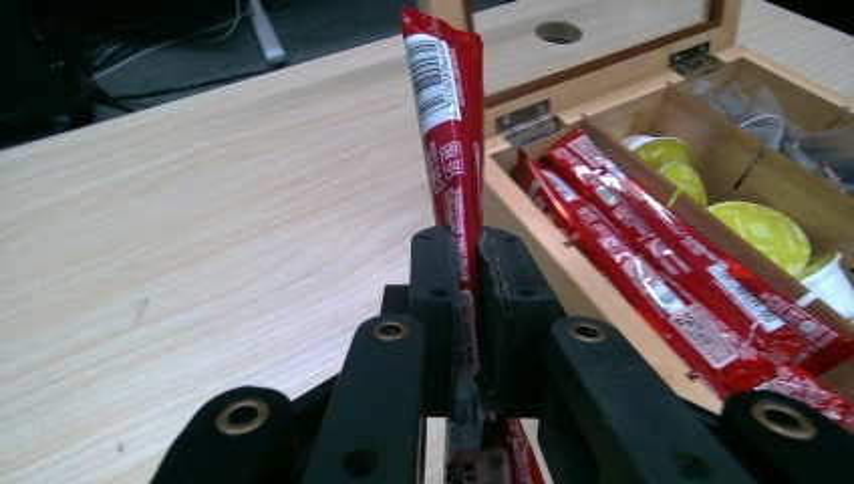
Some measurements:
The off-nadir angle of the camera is 38 deg.
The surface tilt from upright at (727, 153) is 4 deg.
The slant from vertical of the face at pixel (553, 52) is 88 deg.
